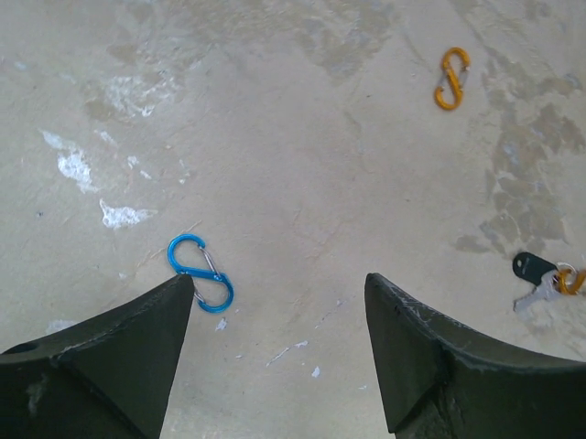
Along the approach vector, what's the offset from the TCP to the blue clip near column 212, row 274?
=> About 4 centimetres
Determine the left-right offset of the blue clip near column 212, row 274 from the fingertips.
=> 4 centimetres left
